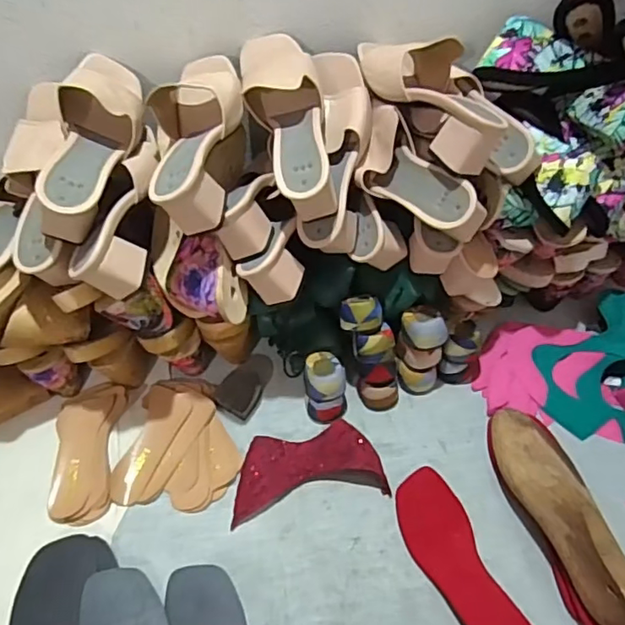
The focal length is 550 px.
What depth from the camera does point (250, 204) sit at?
58.6 cm

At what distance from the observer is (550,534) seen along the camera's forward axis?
57.4cm

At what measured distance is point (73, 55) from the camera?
64.0 centimetres

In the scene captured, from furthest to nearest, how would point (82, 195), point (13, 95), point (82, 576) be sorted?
point (13, 95) > point (82, 576) > point (82, 195)

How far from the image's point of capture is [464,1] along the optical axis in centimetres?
67.5

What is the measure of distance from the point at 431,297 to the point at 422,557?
1.041 ft

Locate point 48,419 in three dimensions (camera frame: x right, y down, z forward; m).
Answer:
(-0.344, 0.139, 0.720)

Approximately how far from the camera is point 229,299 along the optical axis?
60.6 centimetres

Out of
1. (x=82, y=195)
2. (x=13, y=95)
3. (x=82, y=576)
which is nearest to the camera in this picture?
(x=82, y=195)

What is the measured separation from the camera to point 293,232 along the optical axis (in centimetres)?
62.7

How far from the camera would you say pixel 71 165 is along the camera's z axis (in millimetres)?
548

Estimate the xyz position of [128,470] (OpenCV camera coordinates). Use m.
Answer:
(-0.225, 0.194, 0.678)

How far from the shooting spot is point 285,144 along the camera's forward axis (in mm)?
593

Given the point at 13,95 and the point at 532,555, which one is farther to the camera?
the point at 13,95

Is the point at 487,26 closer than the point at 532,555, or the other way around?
the point at 532,555

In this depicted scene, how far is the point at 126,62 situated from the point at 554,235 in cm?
55.0

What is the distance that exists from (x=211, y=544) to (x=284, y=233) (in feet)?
1.19

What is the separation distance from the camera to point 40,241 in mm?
578

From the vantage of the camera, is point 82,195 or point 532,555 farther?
point 532,555

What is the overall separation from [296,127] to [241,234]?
0.433 ft

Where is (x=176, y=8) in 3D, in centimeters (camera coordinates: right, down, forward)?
(-15.1, -34.0, 61.8)

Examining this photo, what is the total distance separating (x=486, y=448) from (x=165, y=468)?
15.72 inches

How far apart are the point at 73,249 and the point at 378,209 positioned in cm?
35.2
